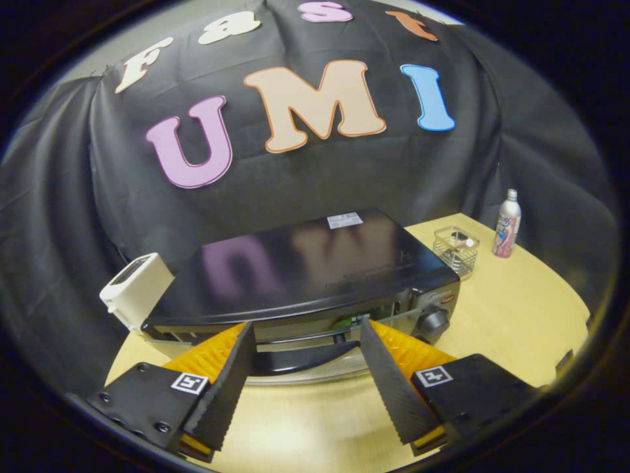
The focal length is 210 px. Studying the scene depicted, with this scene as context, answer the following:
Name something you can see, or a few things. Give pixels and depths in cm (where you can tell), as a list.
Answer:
- control knob [433,322]: 17.1 cm
- small clear wire basket [455,249]
- black toaster oven [302,269]: 21.7 cm
- white toaster [134,289]: 34.0 cm
- slim metal bottle [506,225]
- light wooden table [512,309]

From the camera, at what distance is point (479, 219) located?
740mm

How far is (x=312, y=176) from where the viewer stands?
0.606m

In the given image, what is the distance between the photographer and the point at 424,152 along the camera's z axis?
0.591 metres

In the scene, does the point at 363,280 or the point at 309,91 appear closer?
the point at 363,280

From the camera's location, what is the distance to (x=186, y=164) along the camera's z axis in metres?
0.548

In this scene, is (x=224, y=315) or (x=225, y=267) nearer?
(x=224, y=315)

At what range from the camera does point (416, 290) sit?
0.529 feet

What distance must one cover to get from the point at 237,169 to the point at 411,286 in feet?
1.908

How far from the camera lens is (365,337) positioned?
0.125 meters

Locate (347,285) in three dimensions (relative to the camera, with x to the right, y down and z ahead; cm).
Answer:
(2.8, 4.8, 18.1)

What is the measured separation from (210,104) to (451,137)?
0.788 meters

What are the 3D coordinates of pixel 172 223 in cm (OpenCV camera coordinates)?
(-49.0, -5.6, 62.7)

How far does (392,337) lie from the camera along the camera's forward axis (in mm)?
110

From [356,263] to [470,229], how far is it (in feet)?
2.077

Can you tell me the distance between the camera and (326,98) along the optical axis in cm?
48.1

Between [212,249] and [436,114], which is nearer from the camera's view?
[212,249]

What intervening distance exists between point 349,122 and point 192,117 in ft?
1.535
